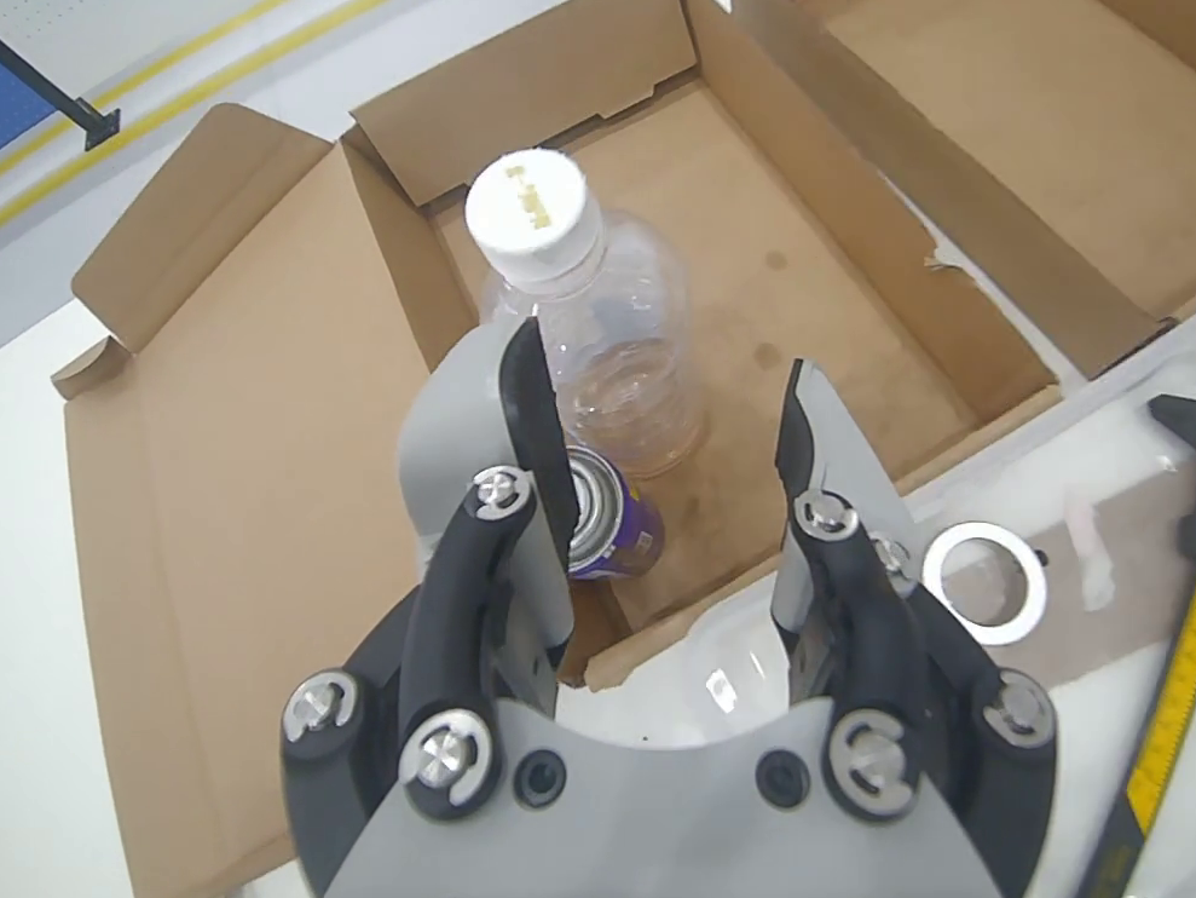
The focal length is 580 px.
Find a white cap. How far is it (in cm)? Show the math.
Location: (535, 217)
Edge pixels: (503, 156), (562, 275)
Apparent span = √((562 − 503)² + (275 − 156)²) = 133 px
True span ≈ 3.2 cm
Depth = focal length × true span / apparent span = 580 × 3.2 / 133 = 14.0 cm
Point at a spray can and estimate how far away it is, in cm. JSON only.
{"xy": [616, 541], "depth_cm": 19.8}
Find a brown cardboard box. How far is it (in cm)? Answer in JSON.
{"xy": [1088, 22], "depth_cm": 35.3}
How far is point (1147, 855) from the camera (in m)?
0.21
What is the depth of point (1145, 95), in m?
0.33
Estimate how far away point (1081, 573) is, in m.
0.25
